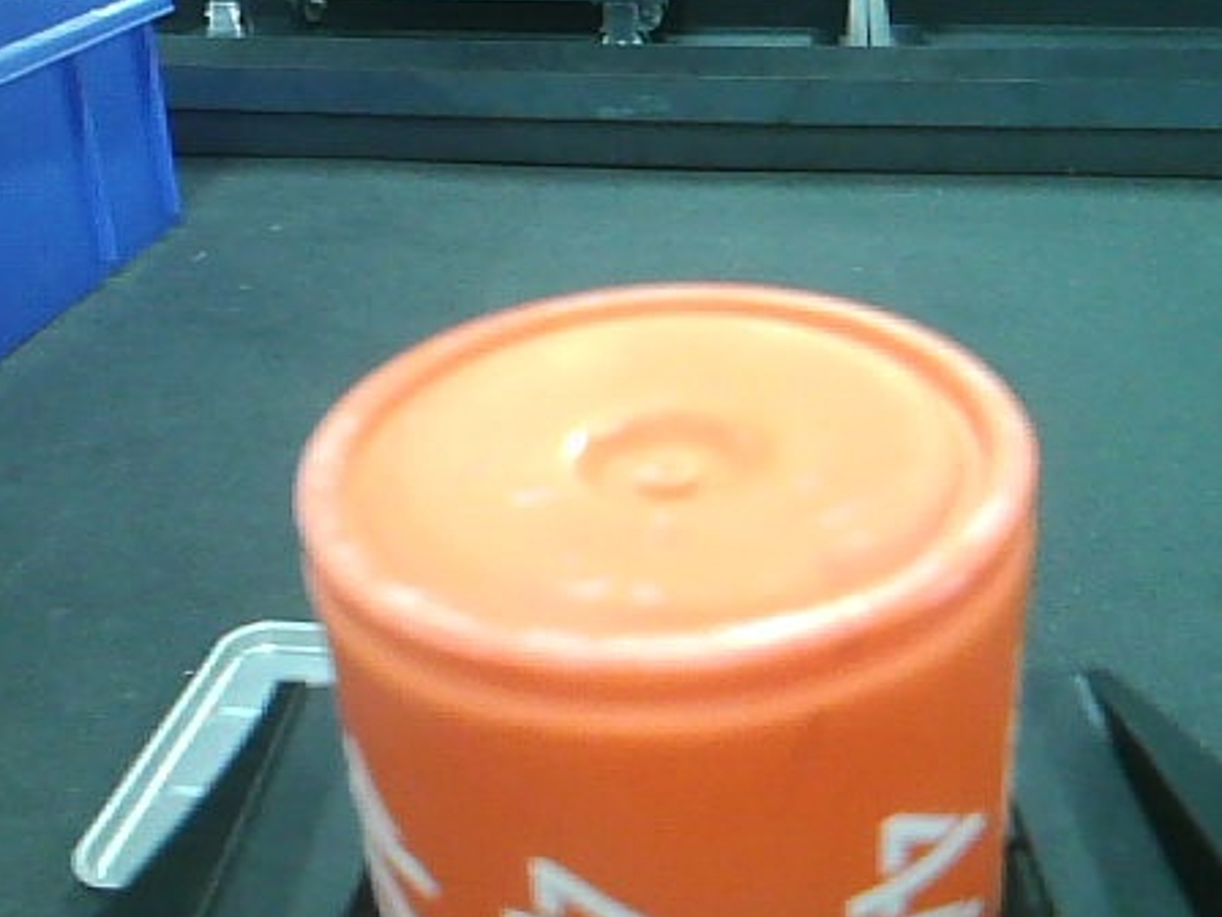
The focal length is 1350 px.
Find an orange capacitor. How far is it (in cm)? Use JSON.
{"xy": [669, 661], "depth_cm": 6.7}
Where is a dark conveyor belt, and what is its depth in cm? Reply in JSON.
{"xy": [1220, 416], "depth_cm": 74.2}
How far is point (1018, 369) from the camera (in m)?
0.80
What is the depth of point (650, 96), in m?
1.14
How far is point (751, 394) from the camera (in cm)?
8.8
